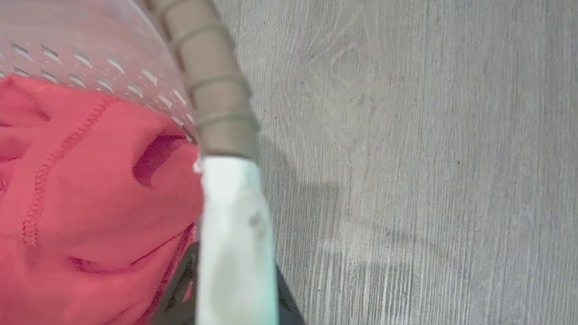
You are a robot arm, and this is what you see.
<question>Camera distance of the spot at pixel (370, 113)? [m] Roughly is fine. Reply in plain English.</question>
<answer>From the lens, the spot at pixel (370, 113) is about 0.38 m away.</answer>
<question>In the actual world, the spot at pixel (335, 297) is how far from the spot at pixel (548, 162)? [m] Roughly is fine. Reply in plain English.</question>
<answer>The distance of the spot at pixel (335, 297) from the spot at pixel (548, 162) is about 0.23 m.</answer>
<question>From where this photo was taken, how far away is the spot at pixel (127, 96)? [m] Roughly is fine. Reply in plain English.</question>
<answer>The depth of the spot at pixel (127, 96) is 0.13 m.</answer>
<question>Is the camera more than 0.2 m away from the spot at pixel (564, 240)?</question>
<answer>yes</answer>
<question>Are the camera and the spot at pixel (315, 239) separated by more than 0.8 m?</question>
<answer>no</answer>
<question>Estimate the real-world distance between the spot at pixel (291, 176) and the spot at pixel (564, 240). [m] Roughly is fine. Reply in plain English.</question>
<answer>The spot at pixel (291, 176) and the spot at pixel (564, 240) are 0.24 m apart.</answer>
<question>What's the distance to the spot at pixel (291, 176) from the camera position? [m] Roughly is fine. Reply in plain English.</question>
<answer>From where the picture was taken, the spot at pixel (291, 176) is about 0.37 m away.</answer>
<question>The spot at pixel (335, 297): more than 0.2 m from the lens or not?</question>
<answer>yes</answer>
